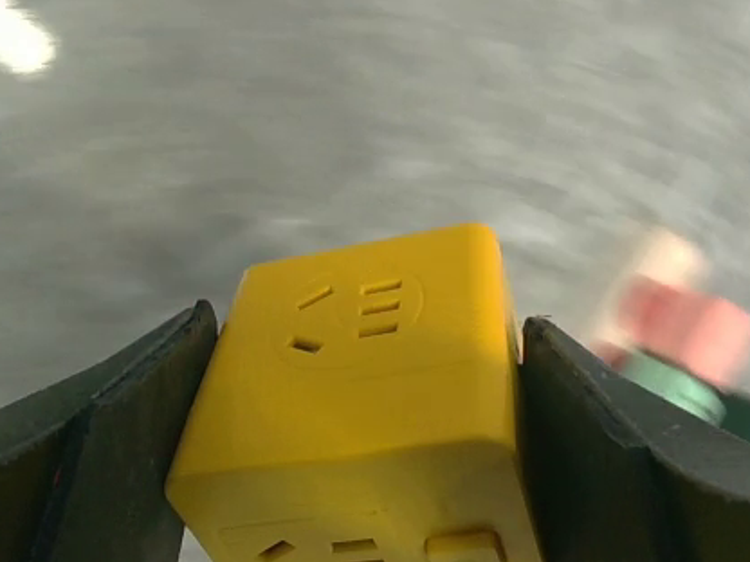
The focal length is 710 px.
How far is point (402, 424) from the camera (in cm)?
10.4
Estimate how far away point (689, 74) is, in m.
0.43
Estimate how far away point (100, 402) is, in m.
0.09
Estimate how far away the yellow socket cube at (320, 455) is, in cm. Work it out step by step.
Actual span ≈ 5.4 cm
Edge pixels: (169, 478), (516, 426)
Span in the image = √((516 - 169)² + (478 - 426)²) = 351 px
Depth = focal length × actual span / span in the image = 710 × 5.4 / 351 = 10.9 cm
